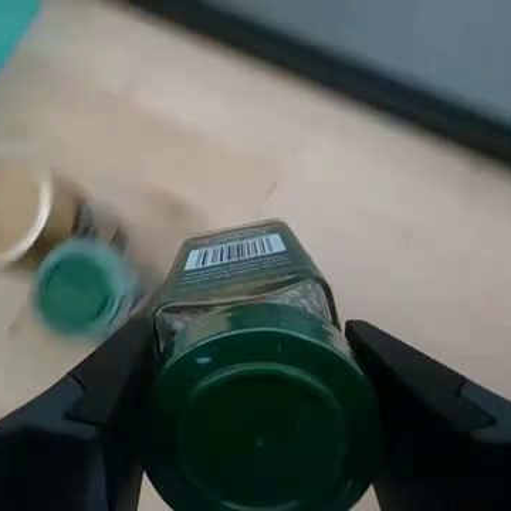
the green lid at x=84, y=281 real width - 4.3 cm.
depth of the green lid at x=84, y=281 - 20.1 cm.
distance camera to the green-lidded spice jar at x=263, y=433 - 7.7 cm.
